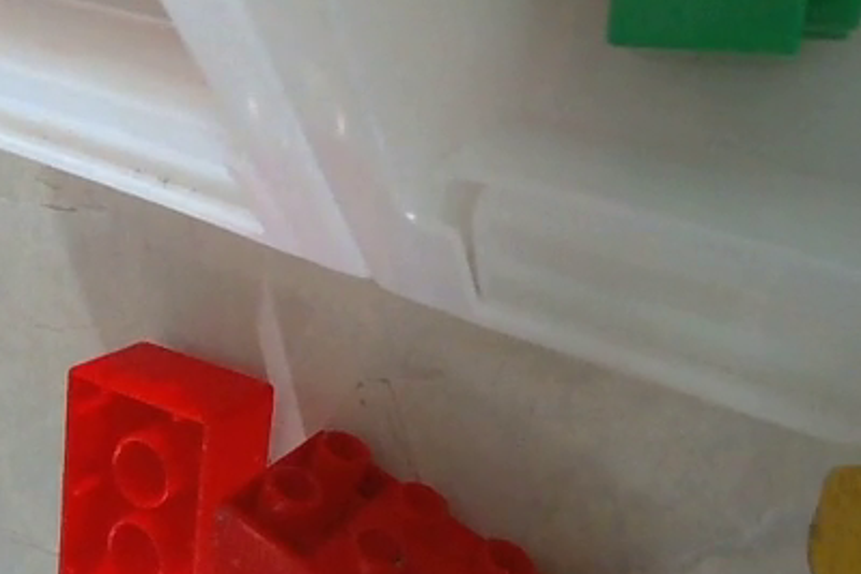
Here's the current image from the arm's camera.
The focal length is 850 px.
Question: Can you confirm whether the red lego located at (164, 424) is to the right of the gripper? Write 1 for yes and 0 for no.
Answer: 0

Question: Is it true that advancing the gripper 6 cm would make its fingertips undershoot the red lego located at (164, 424)? Write 1 for yes and 0 for no.
Answer: 0

